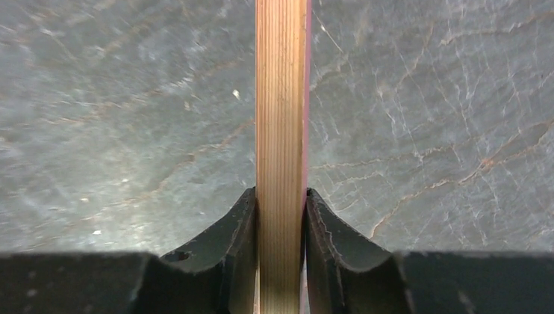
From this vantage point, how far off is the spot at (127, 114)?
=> 21.1 cm
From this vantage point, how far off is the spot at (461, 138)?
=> 24.0 cm
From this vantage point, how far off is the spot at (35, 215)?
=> 21.5 cm
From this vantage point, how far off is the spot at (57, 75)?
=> 20.2 cm
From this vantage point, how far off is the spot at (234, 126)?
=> 22.0 cm
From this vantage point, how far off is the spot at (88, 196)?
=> 21.7 cm
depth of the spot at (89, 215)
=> 21.9 cm
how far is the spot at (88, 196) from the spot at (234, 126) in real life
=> 10.8 cm
